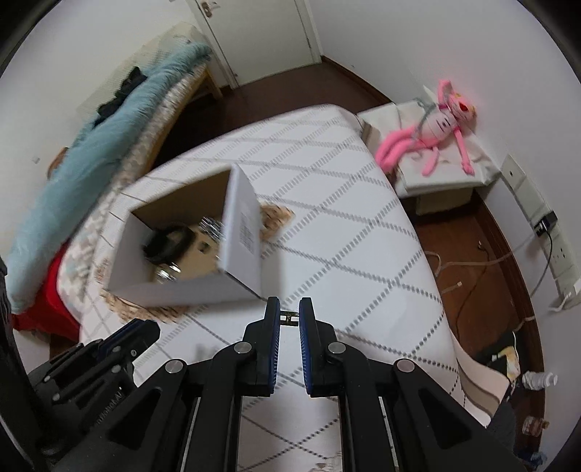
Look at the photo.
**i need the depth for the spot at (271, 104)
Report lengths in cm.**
133.2 cm.

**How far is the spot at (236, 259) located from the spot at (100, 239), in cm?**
44.3 cm.

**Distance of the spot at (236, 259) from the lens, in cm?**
17.7 cm.

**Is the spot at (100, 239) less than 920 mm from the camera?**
Yes.

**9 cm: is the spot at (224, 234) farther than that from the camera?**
Yes.

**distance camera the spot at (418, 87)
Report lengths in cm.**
61.5 cm.

